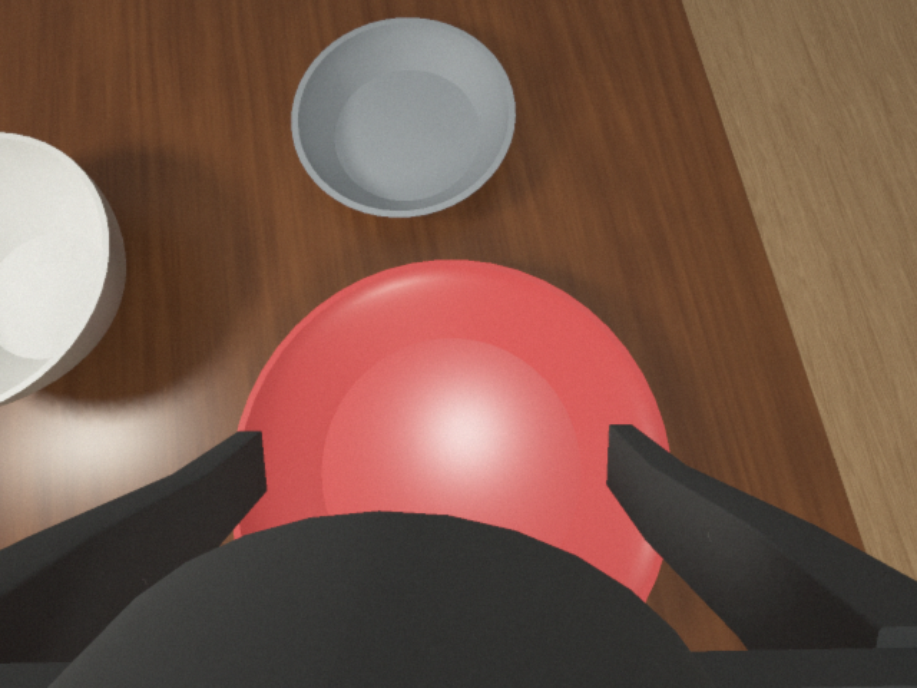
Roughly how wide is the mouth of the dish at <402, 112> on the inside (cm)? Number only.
13.1
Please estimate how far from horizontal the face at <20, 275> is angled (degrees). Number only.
0
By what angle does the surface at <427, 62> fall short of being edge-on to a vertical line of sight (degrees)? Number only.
47
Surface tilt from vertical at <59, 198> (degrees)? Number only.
42
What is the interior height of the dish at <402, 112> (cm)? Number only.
1.9
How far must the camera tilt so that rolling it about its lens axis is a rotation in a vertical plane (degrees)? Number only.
79
